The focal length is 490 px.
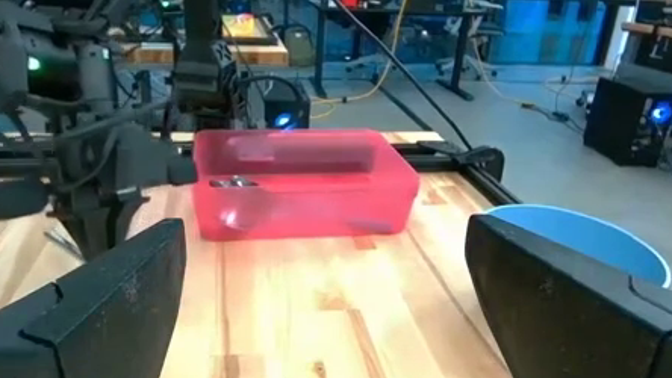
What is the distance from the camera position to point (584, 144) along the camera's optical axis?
356.8cm

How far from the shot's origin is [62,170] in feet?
1.152

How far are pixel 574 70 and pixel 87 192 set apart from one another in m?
5.437

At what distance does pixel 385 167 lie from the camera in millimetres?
642

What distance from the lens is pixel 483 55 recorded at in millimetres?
4854

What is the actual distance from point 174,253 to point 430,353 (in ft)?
1.165

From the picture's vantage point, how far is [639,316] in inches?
2.79

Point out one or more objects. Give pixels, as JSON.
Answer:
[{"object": "blue bowl", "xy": [574, 238]}]

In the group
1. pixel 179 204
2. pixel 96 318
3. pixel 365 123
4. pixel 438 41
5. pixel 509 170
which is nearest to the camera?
pixel 96 318

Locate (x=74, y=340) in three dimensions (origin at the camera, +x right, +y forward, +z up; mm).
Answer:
(-33, 61, -19)

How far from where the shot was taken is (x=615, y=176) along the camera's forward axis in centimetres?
308.0

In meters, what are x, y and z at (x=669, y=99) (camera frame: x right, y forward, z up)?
(2.013, 3.120, 0.551)

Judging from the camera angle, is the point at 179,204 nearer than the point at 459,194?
Yes

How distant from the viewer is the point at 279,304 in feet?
1.462

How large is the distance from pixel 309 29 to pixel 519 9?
79.53 inches

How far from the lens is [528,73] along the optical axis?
4.960 metres

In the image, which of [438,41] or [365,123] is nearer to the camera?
[365,123]

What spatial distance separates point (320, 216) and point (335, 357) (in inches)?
7.08
